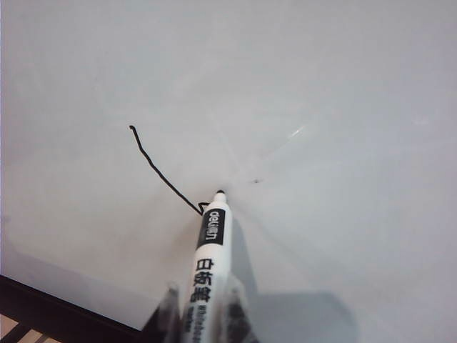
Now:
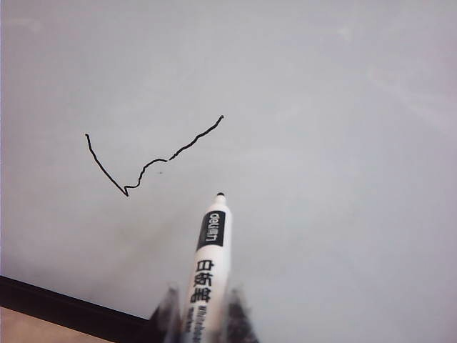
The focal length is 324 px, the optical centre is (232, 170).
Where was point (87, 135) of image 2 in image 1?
[133, 127]
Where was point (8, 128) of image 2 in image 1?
[31, 128]
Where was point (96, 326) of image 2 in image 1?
out of view
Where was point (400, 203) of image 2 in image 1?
out of view
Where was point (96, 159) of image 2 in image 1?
[151, 164]
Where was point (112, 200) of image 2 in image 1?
[183, 222]
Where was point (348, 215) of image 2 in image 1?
out of view
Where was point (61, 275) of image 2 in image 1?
[133, 309]
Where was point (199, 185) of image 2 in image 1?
[331, 201]
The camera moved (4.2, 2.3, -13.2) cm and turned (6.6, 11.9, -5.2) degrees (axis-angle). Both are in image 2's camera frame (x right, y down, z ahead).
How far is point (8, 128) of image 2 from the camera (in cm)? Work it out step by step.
Same point in image 1: (31, 128)
Lens distortion: small
Without the rotation = (31, 128) rotated by (-6.6, -11.9, 5.2) degrees = (-70, 137)
Shift in x = -70 - 8 = -78 px
Pixels from centre = -70 - 232 = -302 px
Depth = (focal length · move right - pixels from centre · move ahead) / shift = (324 · 4.2 - (-302) · (-13.2)) / (-78) = (1360.8 - 3986.4) / (-78) = -2625.6 / (-78) = 33.7 cm
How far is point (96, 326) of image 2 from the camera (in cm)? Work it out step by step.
Same point in image 1: out of view, so can't triangulate
Depth ≈ 37.5 cm
